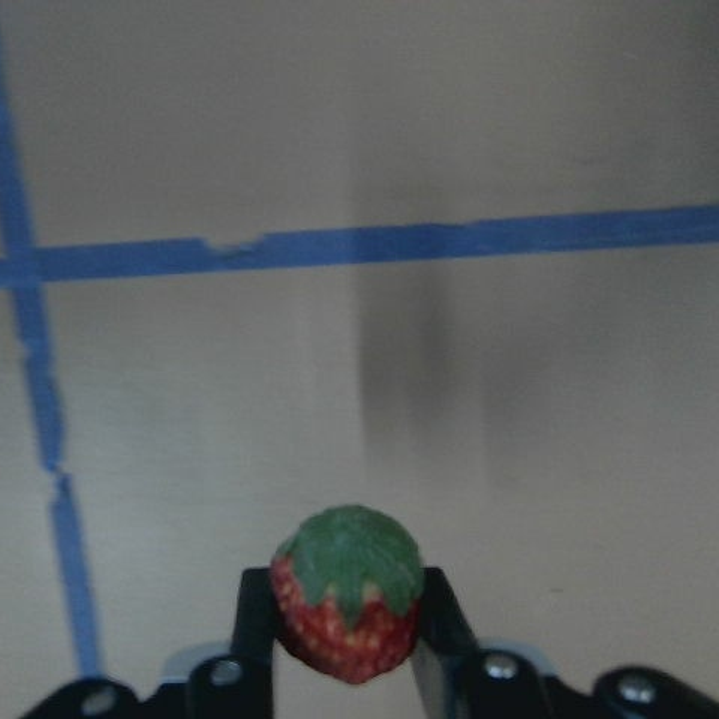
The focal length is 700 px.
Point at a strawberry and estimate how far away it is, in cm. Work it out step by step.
Position in the image: (349, 572)
Endpoints: (337, 506), (362, 681)
Size in the image = √((362 - 337)² + (681 - 506)²) = 177 px
Real size ≈ 3.2 cm
Depth = focal length · real size / size in the image = 700 · 3.2 / 177 = 12.7 cm
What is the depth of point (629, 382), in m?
0.198
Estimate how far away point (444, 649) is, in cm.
12.3
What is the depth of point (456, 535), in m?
0.212
